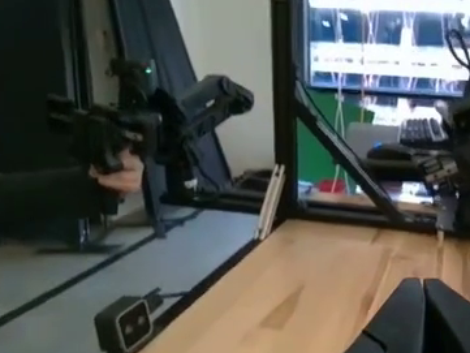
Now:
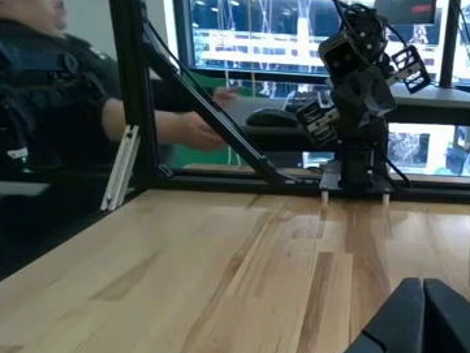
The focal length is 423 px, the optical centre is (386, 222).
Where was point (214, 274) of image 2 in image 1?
[351, 311]
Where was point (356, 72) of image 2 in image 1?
out of view
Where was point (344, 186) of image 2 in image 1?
[458, 227]
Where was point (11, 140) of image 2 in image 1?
[187, 173]
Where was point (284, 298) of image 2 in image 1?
hidden
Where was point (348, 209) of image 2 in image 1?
[461, 248]
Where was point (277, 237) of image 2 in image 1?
[401, 277]
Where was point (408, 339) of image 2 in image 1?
on the gripper
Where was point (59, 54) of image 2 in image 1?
[223, 99]
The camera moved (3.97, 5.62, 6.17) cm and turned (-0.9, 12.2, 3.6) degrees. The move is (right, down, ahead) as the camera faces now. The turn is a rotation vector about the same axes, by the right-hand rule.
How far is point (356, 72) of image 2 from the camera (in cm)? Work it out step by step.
In image 1: out of view, so can't triangulate
Depth by eye: about 55.8 cm
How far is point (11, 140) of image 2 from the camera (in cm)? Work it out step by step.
In image 1: (187, 173)
Lens distortion: too large to triangulate
Depth by eye: about 71.0 cm
